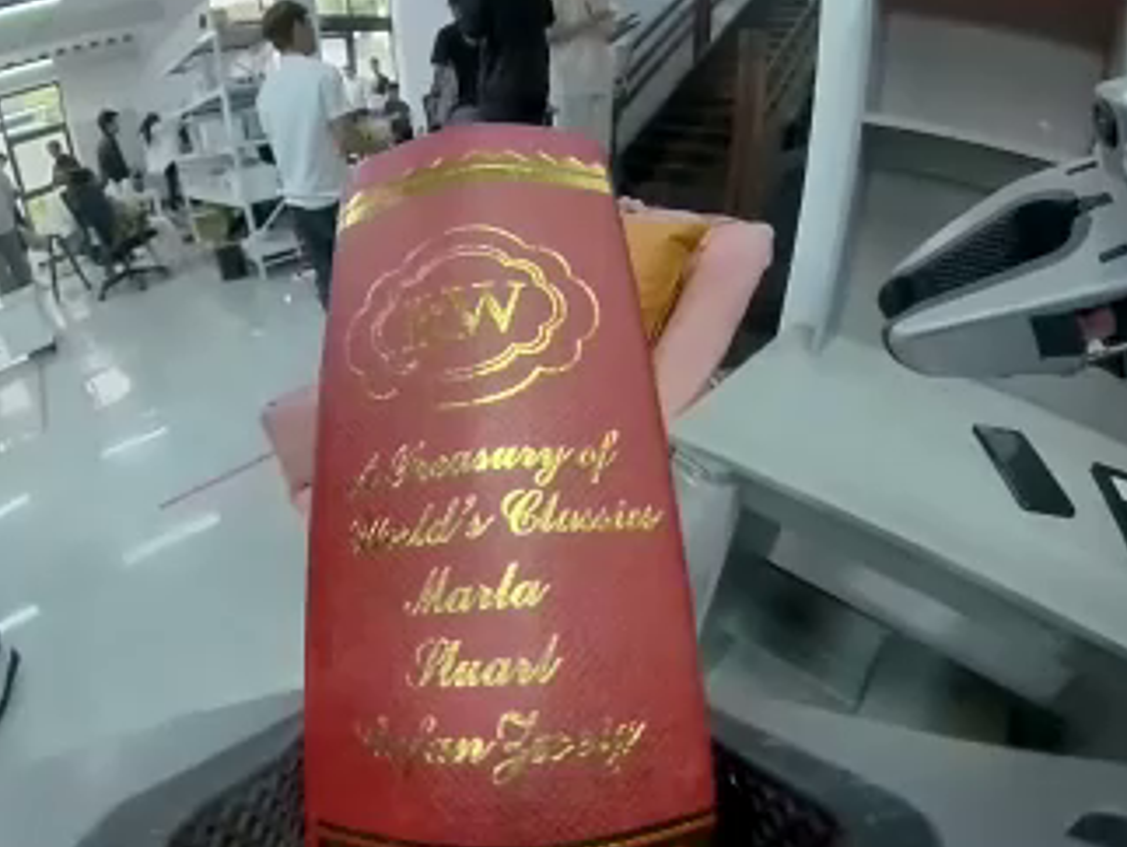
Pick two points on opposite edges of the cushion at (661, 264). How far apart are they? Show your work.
Actual size ≈ 18.4 cm
Opposite edges: (656, 338), (665, 219)
Size in pixels = sqrt((665 - 656)^2 + (338 - 219)^2) = 119 px
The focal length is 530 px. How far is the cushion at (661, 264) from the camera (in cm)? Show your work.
Depth = focal length * actual size / size in pixels = 530 * 18.4 / 119 = 81.9 cm
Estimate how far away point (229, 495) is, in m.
1.697
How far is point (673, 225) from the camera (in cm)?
76.4
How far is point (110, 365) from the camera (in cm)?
270.4
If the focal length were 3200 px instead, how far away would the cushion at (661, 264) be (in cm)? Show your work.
Depth = focal length * actual size / size in pixels = 3200 * 18.4 / 119 = 494.8 cm
